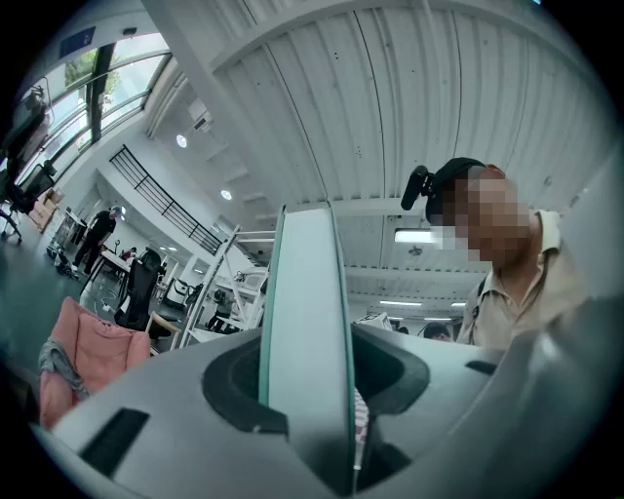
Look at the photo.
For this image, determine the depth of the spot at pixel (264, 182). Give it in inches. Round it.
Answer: Roughly 66 in from the viewpoint.
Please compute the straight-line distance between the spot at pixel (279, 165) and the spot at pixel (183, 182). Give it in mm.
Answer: Somewhere around 6474 mm.
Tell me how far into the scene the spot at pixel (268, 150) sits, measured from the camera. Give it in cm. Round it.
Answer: The camera is 146 cm from the spot at pixel (268, 150).
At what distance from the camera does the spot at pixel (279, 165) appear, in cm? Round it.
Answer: Somewhere near 166 cm.
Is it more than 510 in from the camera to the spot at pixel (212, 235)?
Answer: no
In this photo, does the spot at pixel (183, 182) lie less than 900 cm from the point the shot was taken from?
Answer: yes
